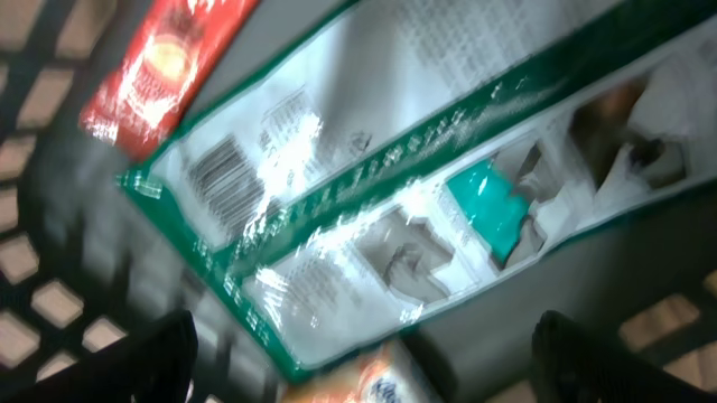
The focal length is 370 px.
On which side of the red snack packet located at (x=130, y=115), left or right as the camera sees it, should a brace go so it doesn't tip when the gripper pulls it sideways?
Right.
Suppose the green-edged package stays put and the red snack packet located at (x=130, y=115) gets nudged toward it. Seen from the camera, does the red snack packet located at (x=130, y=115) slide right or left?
Right.
